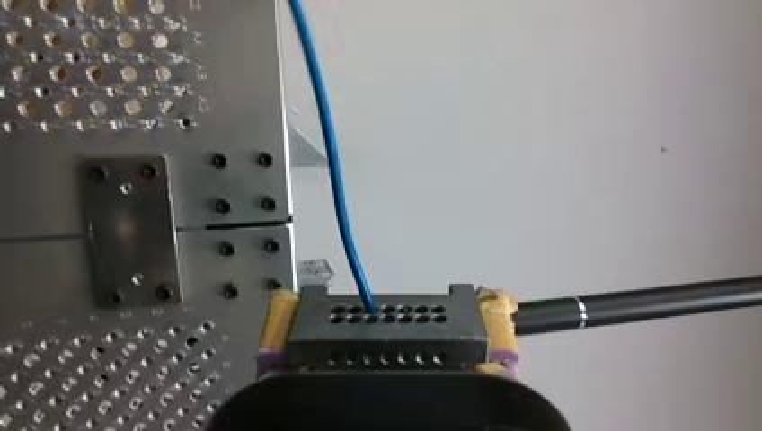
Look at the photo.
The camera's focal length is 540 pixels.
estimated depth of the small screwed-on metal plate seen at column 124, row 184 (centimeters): 35
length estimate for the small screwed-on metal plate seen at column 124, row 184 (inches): 4
